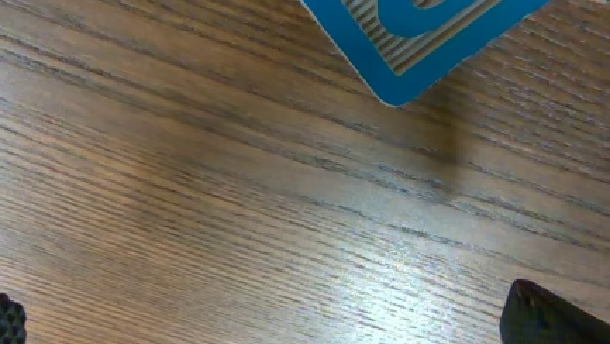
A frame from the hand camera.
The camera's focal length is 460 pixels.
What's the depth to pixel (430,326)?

The depth is 13.4 centimetres.

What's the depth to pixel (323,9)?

The depth is 6.2 centimetres.

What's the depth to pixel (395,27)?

The depth is 6.4 centimetres.

